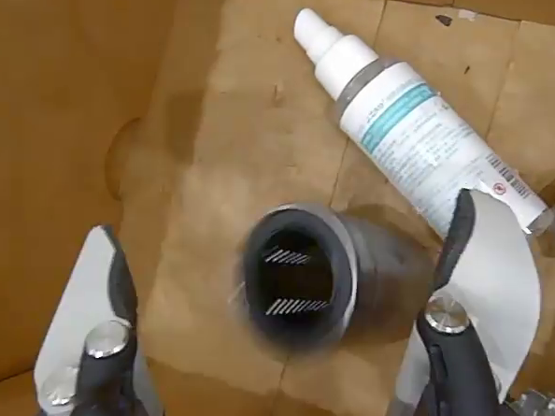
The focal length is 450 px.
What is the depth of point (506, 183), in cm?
17.5
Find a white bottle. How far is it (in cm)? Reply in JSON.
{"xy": [398, 120], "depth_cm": 18.1}
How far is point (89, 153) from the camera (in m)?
0.21
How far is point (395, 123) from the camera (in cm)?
18.1
